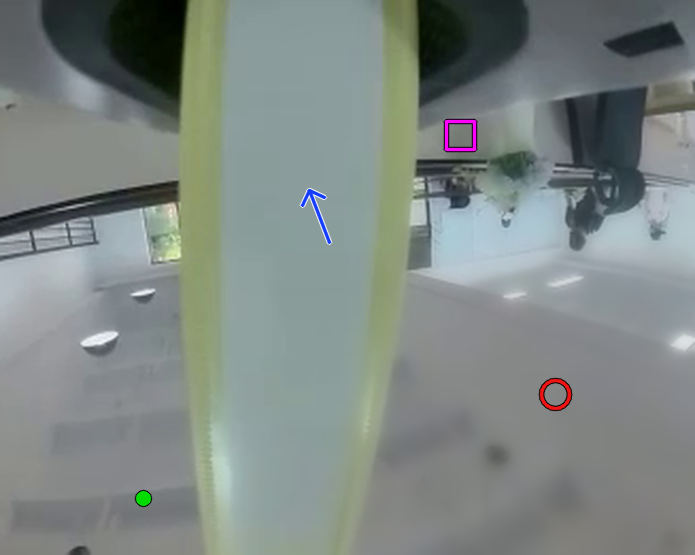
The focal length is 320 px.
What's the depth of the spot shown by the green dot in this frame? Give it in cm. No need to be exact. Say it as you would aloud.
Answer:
Two hundred thirty-four centimetres.
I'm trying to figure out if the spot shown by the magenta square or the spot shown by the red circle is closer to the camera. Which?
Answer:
The spot shown by the magenta square.
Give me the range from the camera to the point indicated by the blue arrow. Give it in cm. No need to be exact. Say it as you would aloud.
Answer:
Five centimetres.
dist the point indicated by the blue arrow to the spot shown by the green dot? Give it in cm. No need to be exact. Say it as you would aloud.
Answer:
Three hundred seventy-four centimetres.
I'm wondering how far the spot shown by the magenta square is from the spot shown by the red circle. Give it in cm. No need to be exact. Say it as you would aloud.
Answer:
Three hundred twenty centimetres.
